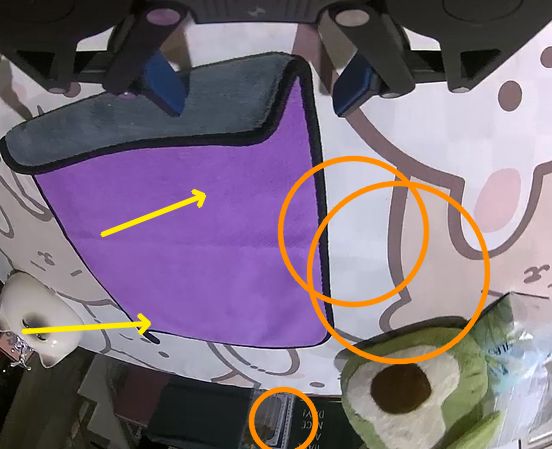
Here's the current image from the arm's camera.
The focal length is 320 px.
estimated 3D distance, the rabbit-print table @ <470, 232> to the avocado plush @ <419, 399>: 18.1 centimeters
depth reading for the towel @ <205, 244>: 27.8 centimeters
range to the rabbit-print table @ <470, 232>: 23.0 centimeters
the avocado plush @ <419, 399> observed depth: 27.4 centimeters
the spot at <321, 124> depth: 19.3 centimeters
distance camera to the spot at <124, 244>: 30.4 centimeters
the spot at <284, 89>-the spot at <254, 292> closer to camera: the spot at <284, 89>
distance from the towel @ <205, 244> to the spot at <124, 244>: 9.6 centimeters
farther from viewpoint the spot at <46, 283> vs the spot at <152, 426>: the spot at <152, 426>
